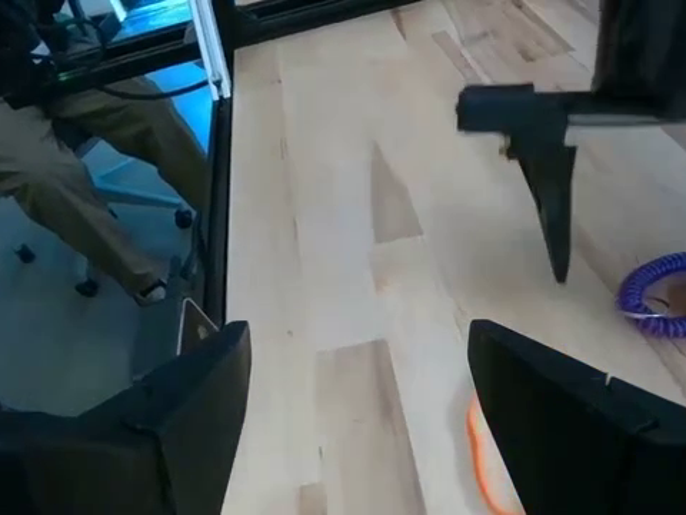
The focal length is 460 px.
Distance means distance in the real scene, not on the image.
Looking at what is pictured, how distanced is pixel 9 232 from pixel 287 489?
1.986 m

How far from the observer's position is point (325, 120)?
0.412m

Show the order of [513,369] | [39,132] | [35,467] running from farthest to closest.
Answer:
[39,132] > [513,369] > [35,467]

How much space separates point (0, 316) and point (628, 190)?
1.741m

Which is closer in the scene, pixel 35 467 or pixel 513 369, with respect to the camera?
pixel 35 467

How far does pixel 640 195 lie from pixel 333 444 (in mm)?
241

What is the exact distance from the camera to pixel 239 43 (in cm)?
54.1

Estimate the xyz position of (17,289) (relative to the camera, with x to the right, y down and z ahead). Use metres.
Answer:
(-1.101, 0.109, 1.512)

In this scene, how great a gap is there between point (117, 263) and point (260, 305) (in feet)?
3.298

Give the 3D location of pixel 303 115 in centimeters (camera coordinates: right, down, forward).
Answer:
(-3.6, -13.1, 42.3)

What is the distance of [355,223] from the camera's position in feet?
1.056

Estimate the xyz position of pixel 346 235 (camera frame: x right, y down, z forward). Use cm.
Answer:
(0.2, -1.5, 31.6)

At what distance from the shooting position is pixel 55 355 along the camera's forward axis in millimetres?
1301

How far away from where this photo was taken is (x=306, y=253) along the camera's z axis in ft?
1.024

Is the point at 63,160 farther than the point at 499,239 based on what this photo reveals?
Yes

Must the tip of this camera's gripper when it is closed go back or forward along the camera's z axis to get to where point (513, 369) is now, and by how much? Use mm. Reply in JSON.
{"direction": "back", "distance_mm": 23}

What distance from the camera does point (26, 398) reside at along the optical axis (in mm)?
1219

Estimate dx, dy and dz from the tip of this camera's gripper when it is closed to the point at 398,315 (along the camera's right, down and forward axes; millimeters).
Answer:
(25, 15, 158)

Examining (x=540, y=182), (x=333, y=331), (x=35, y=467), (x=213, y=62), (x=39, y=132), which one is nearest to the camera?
(x=35, y=467)

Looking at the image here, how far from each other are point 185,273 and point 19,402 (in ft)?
4.189

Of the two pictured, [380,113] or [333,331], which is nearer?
[333,331]

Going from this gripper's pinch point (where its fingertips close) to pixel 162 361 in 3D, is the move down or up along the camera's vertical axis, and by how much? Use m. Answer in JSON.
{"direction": "down", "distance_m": 0.030}

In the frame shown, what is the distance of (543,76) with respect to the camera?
0.395m

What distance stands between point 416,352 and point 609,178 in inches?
7.06

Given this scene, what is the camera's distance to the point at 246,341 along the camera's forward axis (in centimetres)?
9.8

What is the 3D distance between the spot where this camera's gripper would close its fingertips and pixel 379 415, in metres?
0.137

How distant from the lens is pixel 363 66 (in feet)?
1.514
